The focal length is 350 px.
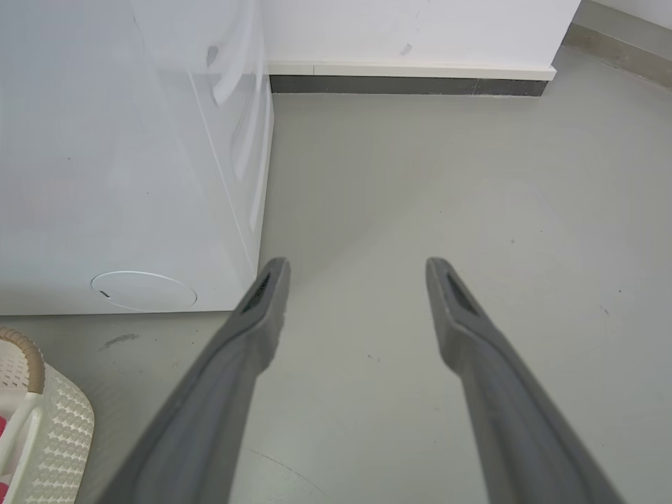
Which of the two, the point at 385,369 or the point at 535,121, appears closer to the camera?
the point at 385,369

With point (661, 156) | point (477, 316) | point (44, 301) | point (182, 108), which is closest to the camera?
point (477, 316)

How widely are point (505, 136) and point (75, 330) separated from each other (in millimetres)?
875

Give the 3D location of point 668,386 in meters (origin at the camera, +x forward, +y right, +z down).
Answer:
(0.433, 0.451, 0.184)

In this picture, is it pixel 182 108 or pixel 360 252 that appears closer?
pixel 182 108

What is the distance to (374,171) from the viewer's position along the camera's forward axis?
690 mm

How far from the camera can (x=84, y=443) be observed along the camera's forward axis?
37.9 centimetres

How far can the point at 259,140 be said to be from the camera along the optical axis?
1.921 ft

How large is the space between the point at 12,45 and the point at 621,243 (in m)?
0.80

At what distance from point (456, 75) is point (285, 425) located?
0.82m

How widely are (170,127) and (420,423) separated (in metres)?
0.41

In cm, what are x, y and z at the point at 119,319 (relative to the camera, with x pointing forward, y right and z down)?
(49.3, -30.3, 9.5)

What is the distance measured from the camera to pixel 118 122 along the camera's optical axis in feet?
0.76

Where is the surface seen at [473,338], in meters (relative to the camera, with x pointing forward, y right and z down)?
(0.077, 0.031, 0.020)

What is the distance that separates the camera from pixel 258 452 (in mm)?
402

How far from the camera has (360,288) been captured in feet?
1.76

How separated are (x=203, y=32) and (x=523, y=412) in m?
0.36

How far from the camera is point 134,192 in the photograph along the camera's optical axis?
0.28 m

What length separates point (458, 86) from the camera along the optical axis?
83.2 cm

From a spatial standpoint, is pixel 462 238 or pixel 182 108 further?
pixel 462 238

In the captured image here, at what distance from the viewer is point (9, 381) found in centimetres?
41.1

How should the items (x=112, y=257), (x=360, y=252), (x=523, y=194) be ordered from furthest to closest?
(x=523, y=194) > (x=360, y=252) > (x=112, y=257)

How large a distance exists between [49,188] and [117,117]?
0.343 feet
